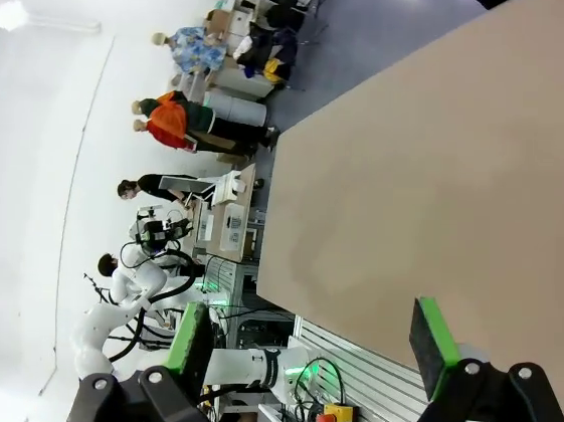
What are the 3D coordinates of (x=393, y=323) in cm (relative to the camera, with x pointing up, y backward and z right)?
(-19.8, -59.8, 19.5)

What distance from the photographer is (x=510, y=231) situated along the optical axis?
0.414m

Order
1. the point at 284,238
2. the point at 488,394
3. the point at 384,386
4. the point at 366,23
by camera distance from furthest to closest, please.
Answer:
the point at 366,23
the point at 284,238
the point at 384,386
the point at 488,394

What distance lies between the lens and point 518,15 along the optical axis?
16.43 inches

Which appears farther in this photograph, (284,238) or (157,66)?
(157,66)

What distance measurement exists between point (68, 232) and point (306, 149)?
3.969 metres

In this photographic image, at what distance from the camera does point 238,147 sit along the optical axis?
167.05 inches

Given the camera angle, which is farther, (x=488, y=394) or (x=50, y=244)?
(x=50, y=244)

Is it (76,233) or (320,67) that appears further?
(76,233)

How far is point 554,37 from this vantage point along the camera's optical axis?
358 millimetres

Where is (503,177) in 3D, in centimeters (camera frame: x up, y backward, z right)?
(4.7, -43.7, 30.5)

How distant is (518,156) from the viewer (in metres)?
0.416

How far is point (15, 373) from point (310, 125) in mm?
5013

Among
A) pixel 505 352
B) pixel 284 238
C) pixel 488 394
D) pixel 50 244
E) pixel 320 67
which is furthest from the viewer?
pixel 50 244

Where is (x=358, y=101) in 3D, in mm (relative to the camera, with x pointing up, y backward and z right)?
(268, -850, 186)

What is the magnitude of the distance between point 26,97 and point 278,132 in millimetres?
3293

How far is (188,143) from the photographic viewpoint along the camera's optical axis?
3.839 metres

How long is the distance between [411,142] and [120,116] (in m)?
4.332

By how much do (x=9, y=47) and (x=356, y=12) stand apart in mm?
4360

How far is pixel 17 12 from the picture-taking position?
3329 mm

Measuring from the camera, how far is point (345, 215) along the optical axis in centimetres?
81.9

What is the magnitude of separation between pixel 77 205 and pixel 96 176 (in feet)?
1.401

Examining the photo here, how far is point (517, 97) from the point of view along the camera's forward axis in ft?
1.388
